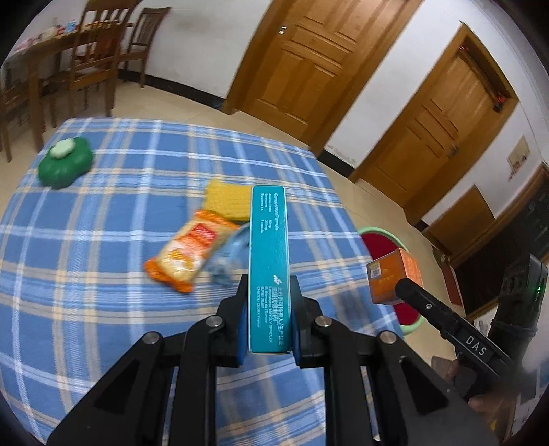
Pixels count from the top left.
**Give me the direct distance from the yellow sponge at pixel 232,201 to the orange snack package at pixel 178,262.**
Around 10.2 centimetres.

